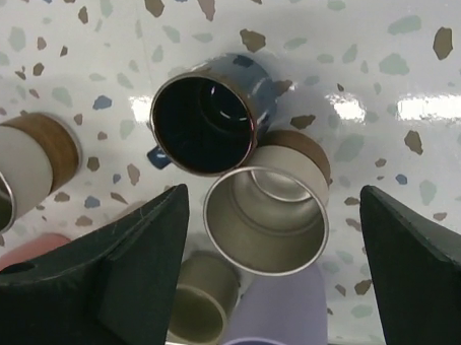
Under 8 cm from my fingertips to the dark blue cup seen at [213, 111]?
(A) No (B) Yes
(A)
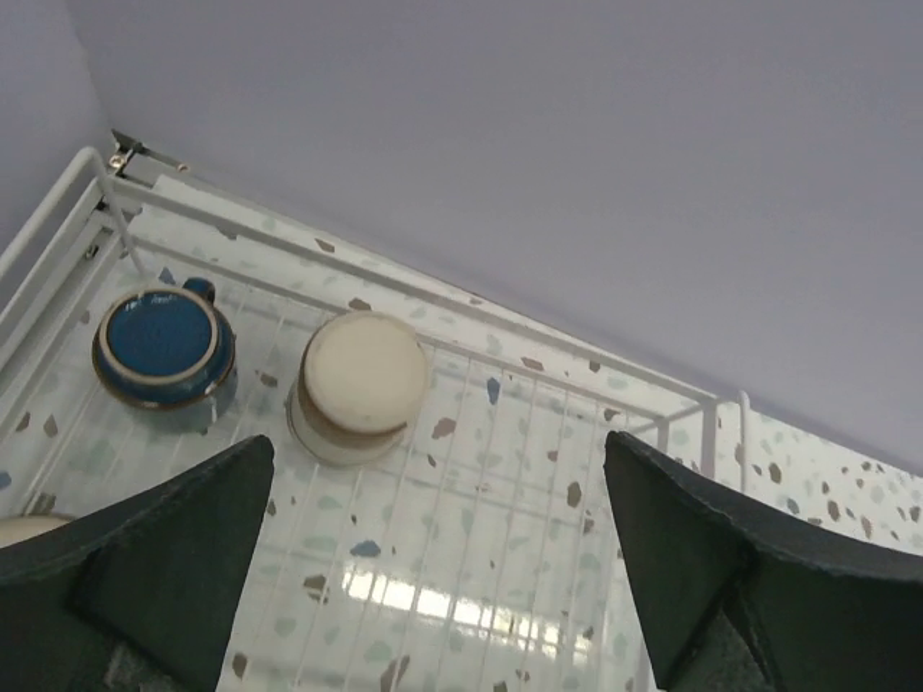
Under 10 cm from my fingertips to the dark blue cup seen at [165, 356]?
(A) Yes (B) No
(B)
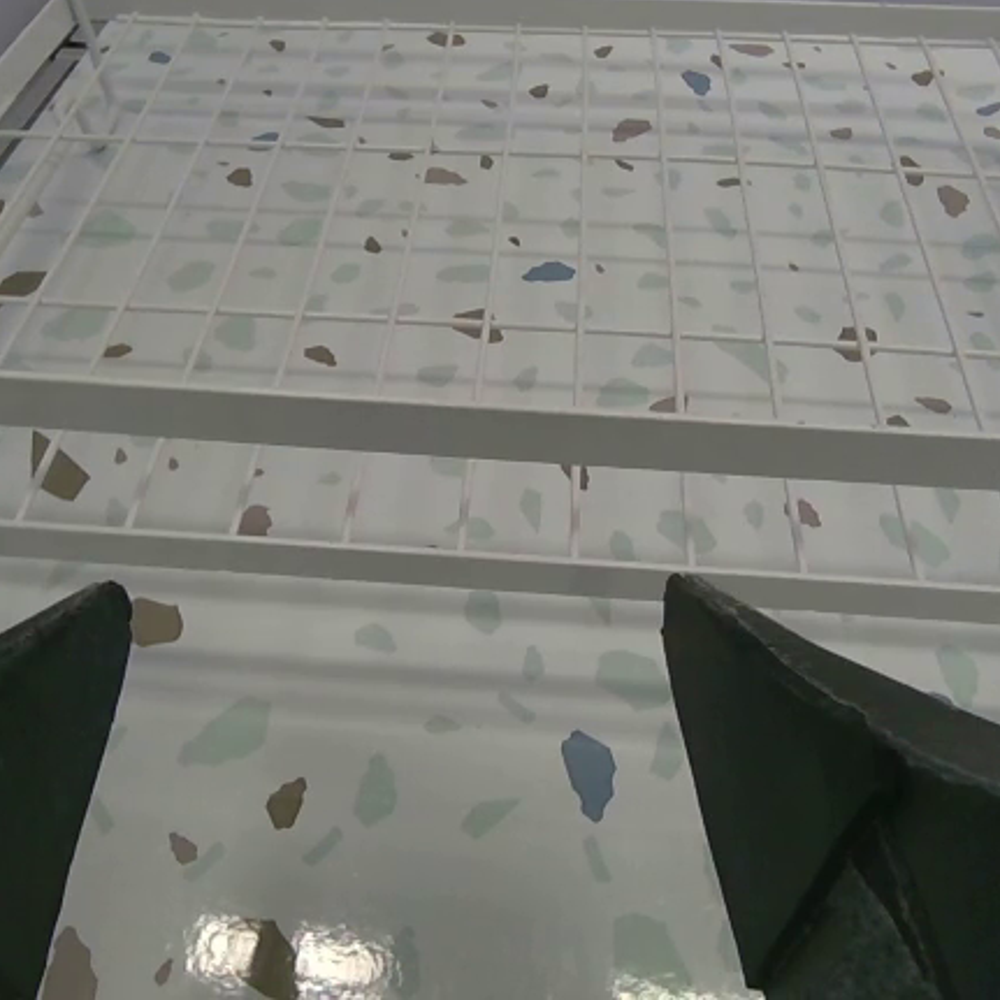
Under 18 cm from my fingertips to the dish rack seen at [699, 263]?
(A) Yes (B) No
(B)
